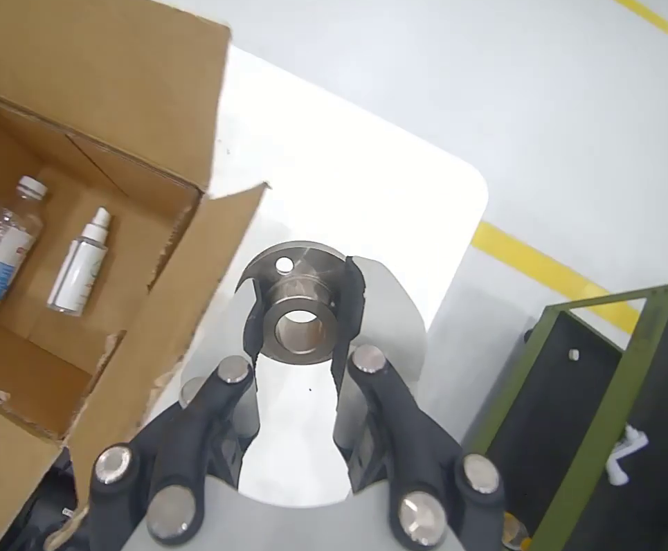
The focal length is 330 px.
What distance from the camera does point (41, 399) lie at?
0.272 m

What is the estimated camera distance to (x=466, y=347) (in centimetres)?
107.4

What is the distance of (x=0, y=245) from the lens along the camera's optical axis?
1.136 feet

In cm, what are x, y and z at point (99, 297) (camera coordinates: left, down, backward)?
(30.3, 2.8, -39.9)

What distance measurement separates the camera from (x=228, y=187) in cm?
45.2

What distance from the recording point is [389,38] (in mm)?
1304

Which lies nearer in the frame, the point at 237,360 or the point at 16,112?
the point at 237,360

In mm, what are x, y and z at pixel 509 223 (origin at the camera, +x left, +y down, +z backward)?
(-602, -176, -1191)

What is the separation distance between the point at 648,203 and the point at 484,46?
88.2 centimetres

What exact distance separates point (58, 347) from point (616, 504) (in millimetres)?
971

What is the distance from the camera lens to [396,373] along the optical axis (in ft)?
0.286

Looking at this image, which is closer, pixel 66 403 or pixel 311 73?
pixel 66 403

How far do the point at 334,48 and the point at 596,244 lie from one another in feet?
3.934

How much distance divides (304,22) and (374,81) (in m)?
0.364

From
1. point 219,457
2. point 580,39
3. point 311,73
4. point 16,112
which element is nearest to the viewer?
point 219,457

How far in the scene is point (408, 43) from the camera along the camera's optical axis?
1310mm

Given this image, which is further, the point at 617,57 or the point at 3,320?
the point at 617,57

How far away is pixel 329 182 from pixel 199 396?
1.388 ft

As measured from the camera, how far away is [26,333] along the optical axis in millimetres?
375

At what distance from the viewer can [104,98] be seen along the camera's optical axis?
0.818ft

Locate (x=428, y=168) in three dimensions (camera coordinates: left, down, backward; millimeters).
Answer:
(-133, -153, -492)

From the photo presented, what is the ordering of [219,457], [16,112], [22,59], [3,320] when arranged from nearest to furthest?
[219,457], [22,59], [16,112], [3,320]

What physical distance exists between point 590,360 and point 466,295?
1.296 feet
